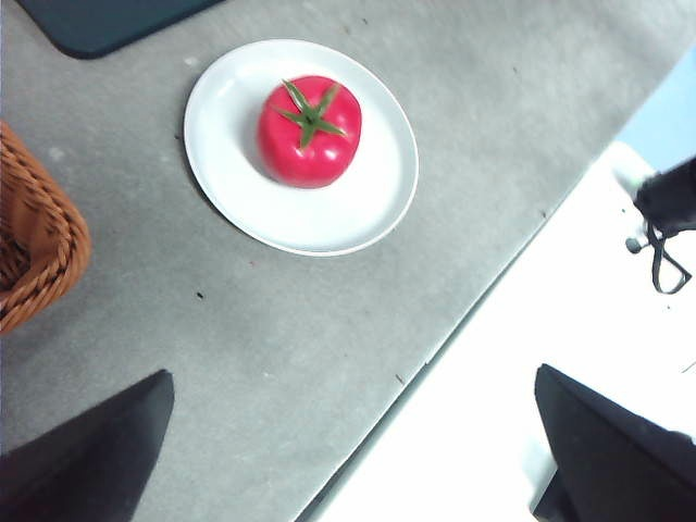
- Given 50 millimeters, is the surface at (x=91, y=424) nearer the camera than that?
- no
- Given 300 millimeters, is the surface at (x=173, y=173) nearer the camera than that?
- no
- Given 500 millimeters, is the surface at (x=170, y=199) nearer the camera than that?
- yes
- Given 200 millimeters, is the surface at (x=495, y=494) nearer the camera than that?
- no
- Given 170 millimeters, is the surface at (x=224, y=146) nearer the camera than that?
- no
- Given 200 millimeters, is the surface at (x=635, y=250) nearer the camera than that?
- no
